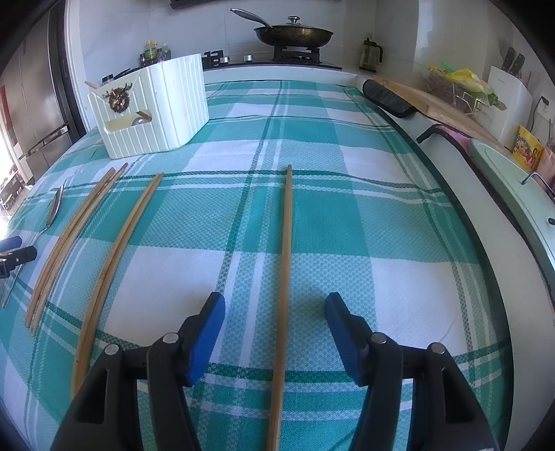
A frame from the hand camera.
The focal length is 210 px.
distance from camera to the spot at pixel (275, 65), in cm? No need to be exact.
approx. 49 cm

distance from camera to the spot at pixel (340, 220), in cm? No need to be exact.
approx. 16 cm

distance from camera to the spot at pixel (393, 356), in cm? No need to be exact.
approx. 6 cm

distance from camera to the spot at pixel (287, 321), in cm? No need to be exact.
approx. 12 cm

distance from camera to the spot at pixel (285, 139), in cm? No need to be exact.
approx. 25 cm

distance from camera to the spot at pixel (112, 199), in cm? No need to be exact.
approx. 19 cm

